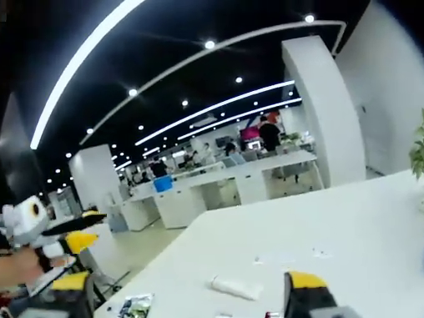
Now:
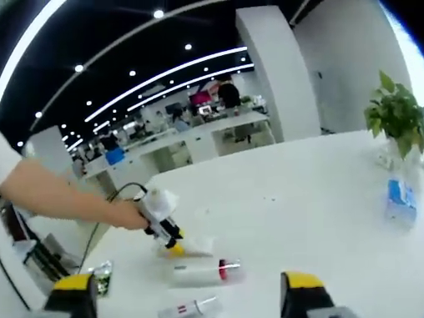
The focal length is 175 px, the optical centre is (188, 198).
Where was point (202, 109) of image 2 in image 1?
[251, 145]
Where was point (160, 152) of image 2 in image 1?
[209, 185]
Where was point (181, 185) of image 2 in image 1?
[231, 226]
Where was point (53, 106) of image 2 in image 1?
[104, 125]
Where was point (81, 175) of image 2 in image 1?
[127, 197]
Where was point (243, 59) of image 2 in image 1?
[290, 93]
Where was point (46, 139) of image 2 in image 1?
[95, 156]
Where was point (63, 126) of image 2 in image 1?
[114, 146]
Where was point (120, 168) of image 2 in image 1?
[167, 196]
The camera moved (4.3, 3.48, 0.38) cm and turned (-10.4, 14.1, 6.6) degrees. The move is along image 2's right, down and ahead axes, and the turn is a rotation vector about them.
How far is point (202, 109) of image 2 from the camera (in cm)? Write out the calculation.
Same point in image 1: (251, 145)
Lens distortion: too large to triangulate
Depth ≈ 447.9 cm
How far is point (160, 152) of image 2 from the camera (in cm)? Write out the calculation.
Same point in image 1: (209, 185)
Lens distortion: small
Without the rotation = (209, 185) rotated by (10.4, -14.1, -6.6) degrees = (162, 152)
Disparity in x = 162 - 160 = 2 px, too small to triangulate
Depth ≈ 323.2 cm
